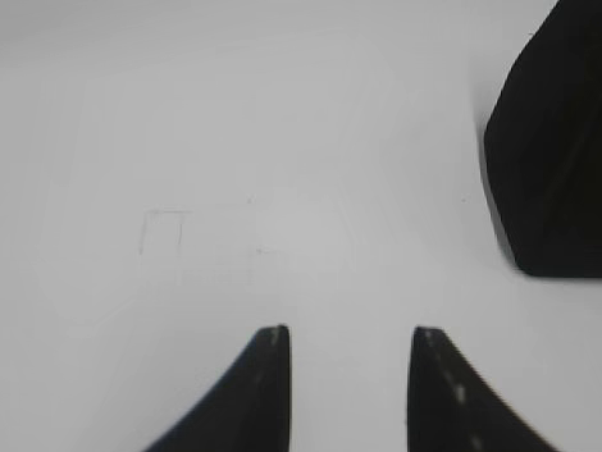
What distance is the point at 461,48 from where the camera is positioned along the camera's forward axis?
0.601 metres

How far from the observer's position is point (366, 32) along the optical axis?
618 millimetres

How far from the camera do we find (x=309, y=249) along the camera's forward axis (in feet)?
1.468

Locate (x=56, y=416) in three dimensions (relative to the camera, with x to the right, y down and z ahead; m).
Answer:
(-0.137, 0.108, 0.372)

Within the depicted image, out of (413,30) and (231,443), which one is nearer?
(231,443)

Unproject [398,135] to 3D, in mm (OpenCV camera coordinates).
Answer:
(83, -77, 524)

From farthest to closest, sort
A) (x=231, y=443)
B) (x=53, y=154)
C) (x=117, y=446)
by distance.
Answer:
(x=53, y=154) > (x=117, y=446) > (x=231, y=443)

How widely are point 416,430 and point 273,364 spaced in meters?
0.028

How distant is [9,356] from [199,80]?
284 mm

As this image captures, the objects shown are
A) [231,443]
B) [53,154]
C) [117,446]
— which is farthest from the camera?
[53,154]

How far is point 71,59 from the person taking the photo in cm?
58.8

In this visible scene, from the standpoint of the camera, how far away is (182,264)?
1.443ft

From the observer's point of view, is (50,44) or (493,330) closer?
(493,330)

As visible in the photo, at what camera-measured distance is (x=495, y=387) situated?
1.238 ft

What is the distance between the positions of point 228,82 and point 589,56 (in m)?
0.322

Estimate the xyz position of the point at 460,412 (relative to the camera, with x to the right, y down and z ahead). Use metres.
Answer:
(0.022, 0.026, 0.086)

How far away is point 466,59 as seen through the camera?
1.933 feet

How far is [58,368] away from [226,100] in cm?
26.4

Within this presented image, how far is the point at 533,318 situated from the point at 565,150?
0.373ft

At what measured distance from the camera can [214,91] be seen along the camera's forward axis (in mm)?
559

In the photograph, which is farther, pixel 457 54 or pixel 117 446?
pixel 457 54

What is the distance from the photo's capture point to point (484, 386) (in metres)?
0.092

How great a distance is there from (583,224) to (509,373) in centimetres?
10.5
